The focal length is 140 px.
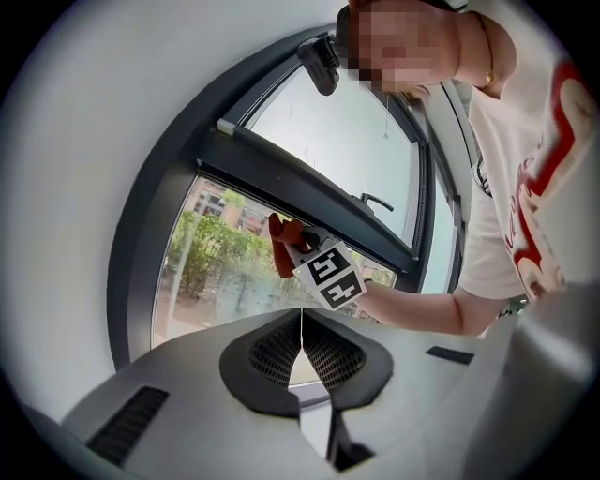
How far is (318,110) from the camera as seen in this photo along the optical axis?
38.5 cm

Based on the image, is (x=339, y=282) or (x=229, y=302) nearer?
(x=339, y=282)

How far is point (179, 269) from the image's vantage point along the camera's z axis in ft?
0.93

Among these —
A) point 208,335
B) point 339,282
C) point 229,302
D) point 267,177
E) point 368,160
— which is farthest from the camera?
point 368,160

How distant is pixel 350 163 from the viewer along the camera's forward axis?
1.468ft

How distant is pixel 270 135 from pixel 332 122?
0.819ft

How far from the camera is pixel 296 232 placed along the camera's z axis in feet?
0.95

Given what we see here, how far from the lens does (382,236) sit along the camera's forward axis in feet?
1.48

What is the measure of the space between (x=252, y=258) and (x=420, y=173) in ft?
3.29

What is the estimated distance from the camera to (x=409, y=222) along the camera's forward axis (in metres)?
0.64

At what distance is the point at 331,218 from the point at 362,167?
29.5cm

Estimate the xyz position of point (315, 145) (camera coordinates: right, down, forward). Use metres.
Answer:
(0.046, -0.279, 0.384)

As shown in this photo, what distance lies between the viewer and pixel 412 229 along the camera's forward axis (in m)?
0.62

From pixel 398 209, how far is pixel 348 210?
0.44m

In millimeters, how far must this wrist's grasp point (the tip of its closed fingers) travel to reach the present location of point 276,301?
354

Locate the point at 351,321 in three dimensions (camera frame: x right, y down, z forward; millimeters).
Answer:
(33, 54, 81)

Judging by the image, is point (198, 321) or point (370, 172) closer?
point (198, 321)

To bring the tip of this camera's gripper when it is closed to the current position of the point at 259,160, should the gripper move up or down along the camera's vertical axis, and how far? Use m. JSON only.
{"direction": "up", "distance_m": 0.207}

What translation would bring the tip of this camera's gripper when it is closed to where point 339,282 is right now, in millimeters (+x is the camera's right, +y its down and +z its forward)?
(45, 7, 72)

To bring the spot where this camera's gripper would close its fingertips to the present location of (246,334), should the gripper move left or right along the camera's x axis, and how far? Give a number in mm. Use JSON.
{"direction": "left", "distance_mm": 38}

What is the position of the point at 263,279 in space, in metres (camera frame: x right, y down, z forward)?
(-0.107, 0.125, 0.399)

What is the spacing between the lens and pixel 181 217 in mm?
265

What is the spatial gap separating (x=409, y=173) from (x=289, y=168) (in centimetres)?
81.4

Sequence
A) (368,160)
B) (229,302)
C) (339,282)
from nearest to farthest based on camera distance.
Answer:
(339,282), (229,302), (368,160)

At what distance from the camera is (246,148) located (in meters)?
0.24

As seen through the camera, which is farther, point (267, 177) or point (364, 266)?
point (364, 266)

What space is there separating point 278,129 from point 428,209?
0.82 m
